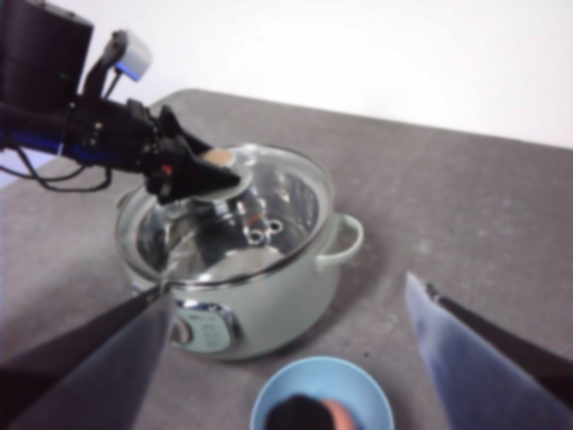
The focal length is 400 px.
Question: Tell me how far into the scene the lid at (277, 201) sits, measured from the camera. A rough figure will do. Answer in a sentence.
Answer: Measured from the camera, the lid at (277, 201) is 525 mm away.

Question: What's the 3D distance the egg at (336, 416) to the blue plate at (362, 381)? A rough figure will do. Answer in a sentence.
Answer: The egg at (336, 416) and the blue plate at (362, 381) sit about 43 mm from each other.

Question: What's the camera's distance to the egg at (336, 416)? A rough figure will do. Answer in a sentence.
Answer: The distance from the camera to the egg at (336, 416) is 378 mm.

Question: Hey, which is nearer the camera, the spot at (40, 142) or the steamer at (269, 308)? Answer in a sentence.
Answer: In the comparison between the spot at (40, 142) and the steamer at (269, 308), the closer to the camera is the spot at (40, 142).

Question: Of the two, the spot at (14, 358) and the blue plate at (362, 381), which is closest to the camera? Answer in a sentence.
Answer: Looking at the spot at (14, 358) and the blue plate at (362, 381), what sits nearer the lens is the spot at (14, 358).

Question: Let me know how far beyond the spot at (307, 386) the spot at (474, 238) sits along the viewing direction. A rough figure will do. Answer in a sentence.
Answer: The spot at (474, 238) sits deeper in the scene than the spot at (307, 386), by 171 mm.

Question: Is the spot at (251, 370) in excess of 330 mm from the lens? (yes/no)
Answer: Yes

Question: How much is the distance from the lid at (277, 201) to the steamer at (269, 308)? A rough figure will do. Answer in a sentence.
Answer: The lid at (277, 201) and the steamer at (269, 308) sit about 175 mm from each other.

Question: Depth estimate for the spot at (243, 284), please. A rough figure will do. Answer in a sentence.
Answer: The spot at (243, 284) appears at a camera distance of 360 mm.

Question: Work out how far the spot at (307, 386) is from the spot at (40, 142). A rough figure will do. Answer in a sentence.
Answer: The distance separating the spot at (307, 386) and the spot at (40, 142) is roughly 316 mm.

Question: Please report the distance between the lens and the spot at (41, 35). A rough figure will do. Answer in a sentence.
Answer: The spot at (41, 35) lies at roughly 288 mm from the camera.

